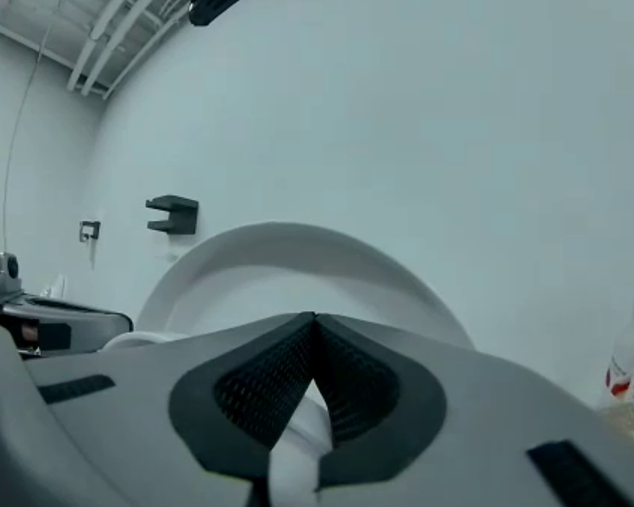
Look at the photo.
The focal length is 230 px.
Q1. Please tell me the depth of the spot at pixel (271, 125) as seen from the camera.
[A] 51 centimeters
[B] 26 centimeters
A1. [A]

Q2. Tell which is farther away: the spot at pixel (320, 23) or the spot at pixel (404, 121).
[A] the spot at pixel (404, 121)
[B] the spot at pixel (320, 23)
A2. [B]

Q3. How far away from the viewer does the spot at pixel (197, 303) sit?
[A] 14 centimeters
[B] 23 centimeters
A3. [B]

